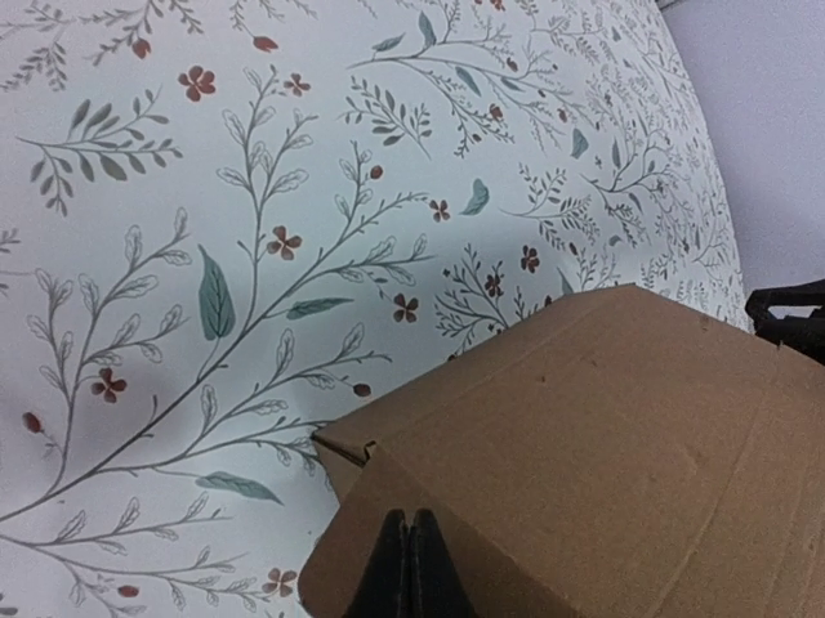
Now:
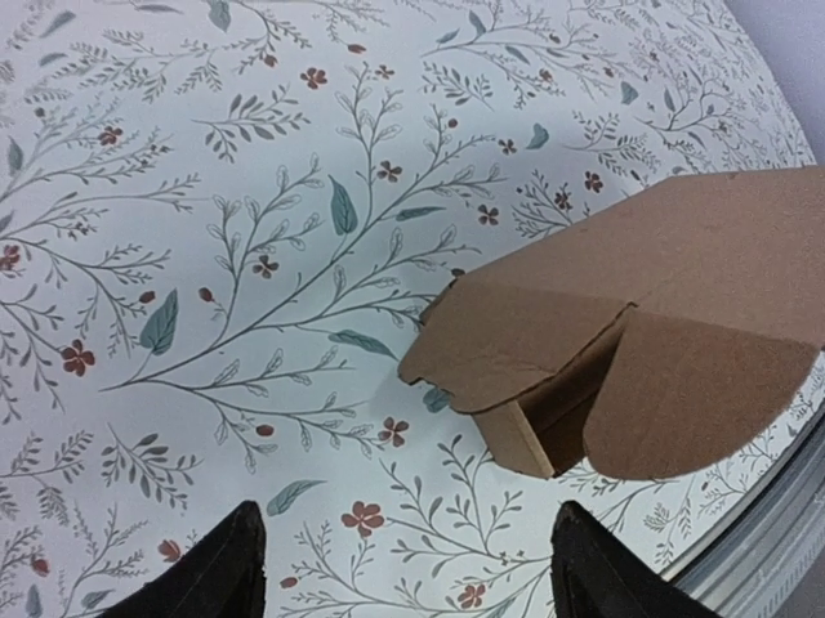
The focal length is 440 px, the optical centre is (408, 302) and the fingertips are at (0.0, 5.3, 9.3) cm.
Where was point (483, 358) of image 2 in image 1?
out of view
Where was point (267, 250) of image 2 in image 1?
[110, 360]
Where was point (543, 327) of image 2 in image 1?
out of view
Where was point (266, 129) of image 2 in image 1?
[117, 162]
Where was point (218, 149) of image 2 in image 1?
[47, 191]
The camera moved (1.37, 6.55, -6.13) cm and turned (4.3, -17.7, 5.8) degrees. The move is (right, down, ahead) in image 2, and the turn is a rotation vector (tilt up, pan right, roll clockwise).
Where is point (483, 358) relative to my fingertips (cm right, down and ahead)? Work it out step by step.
Same point in image 1: out of view, so can't triangulate
Depth by eye ~ 12.9 cm
Right of the camera = (x - centre x) * depth / focal length = (483 - 408) * 12.9 / 440 = 2.2 cm
Down from the camera = (y - centre y) * depth / focal length = (358 - 302) * 12.9 / 440 = 1.6 cm
From the fingertips = (right, down, depth) - fingertips = (2.2, 1.6, 12.9) - (0.0, 5.3, 9.3) = (2.2, -3.7, 3.6) cm
Between the fingers? no
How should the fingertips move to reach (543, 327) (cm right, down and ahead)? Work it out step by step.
Same point in image 1: out of view, so can't triangulate
Depth by eye ~ 11.9 cm
Right of the camera ~ 3.8 cm
Down from the camera ~ 0.7 cm
From the fingertips = (right, down, depth) - fingertips = (3.8, 0.7, 11.9) - (0.0, 5.3, 9.3) = (3.8, -4.6, 2.6) cm
Between the fingers? no
